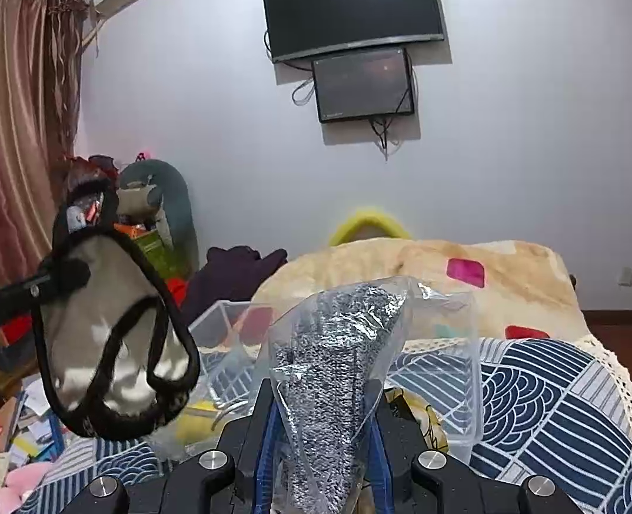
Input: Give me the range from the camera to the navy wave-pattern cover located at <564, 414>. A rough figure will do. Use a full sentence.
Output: By my estimate, the navy wave-pattern cover located at <564, 414> is 20 cm from the camera.
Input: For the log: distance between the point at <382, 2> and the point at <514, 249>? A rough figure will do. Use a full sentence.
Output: distance from the point at <382, 2> to the point at <514, 249> is roughly 113 cm
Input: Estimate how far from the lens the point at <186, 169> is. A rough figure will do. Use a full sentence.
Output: From the viewpoint of this photo, the point at <186, 169> is 177 cm away.
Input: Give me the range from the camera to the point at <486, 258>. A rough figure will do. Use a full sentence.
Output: The point at <486, 258> has a depth from the camera of 76 cm.
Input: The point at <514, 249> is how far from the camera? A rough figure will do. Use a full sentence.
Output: Seen from the camera, the point at <514, 249> lies at a depth of 77 cm.
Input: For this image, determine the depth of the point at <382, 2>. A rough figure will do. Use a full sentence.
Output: The point at <382, 2> has a depth from the camera of 120 cm.
